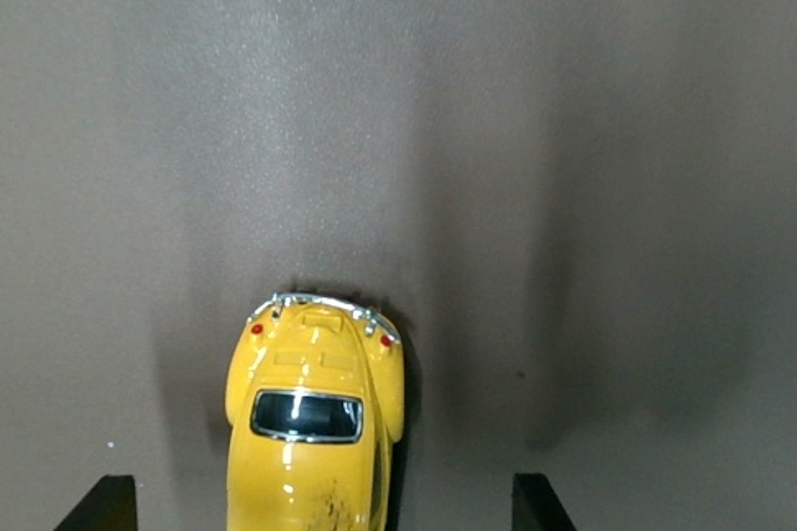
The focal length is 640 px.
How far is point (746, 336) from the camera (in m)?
0.163
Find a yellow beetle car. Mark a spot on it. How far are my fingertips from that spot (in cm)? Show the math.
Where the fingertips would meet: at (326, 486), depth ≈ 16.4 cm
Yellow beetle car: at (316, 378), depth ≈ 14.4 cm
Ahead = object depth − fingertip depth = 14.4 − 16.4 = -2.0 cm
Right of the fingertips ≈ -0.1 cm
Down from the fingertips ≈ -3.2 cm
Distance = √(ahead² + right² + down²) = √((-2.0)² + (-0.1)² + (-3.2)²) = 3.8 cm
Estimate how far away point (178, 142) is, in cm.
16.4
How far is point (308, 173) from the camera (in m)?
0.163
